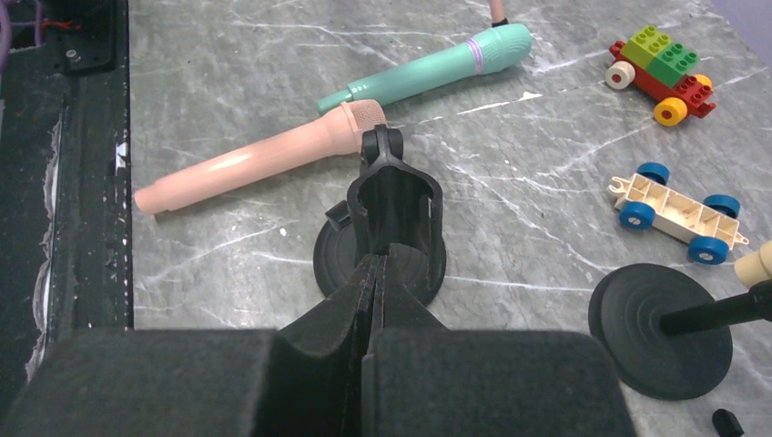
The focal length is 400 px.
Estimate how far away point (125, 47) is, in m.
0.447
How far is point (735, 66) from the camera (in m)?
0.451
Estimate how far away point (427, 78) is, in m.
0.403
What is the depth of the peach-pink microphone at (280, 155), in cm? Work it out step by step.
Actual span ≈ 23.1 cm
Edges: (144, 212), (383, 113)
Apparent span = √((383 - 144)² + (212 - 113)²) = 259 px
Depth = focal length × actual span / apparent span = 400 × 23.1 / 259 = 35.7 cm
